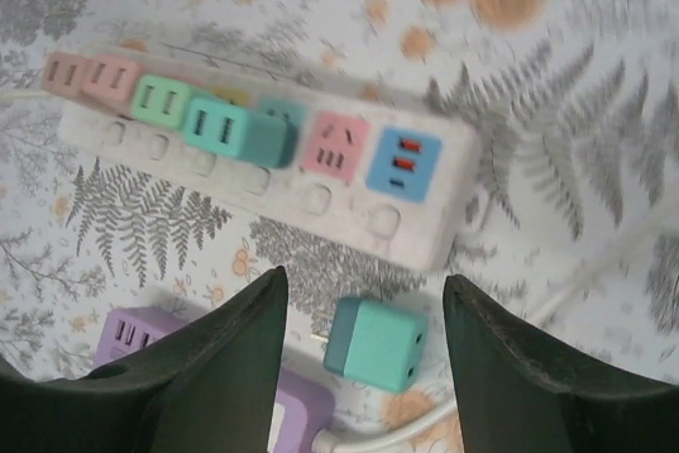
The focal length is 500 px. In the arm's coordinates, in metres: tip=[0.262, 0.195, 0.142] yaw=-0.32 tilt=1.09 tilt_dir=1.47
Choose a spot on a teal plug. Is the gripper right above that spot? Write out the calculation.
Teal plug: at (374, 344)
Where the gripper would land: (459, 294)
Offset right in the image ≈ -0.038 m
Offset up in the image ≈ -0.025 m
Image right, in the arm's axes = (cos(yaw), sin(yaw)) = (cos(-0.32), sin(-0.32)) = (0.949, -0.315)
Image up, in the arm's axes = (-sin(yaw), cos(yaw)) = (0.315, 0.949)
Move = offset right × image right + offset up × image up = -0.038 × (0.949, -0.315) + (-0.025) × (0.315, 0.949) = (-0.044, -0.012) m
Target = tip + move = (0.262, 0.195) + (-0.044, -0.012) = (0.218, 0.183) m
Distance to move = √((-0.044)² + (-0.012)²) = 0.046 m
Lined up (within 0.02 m)? 0.046 ≥ 0.02, so no
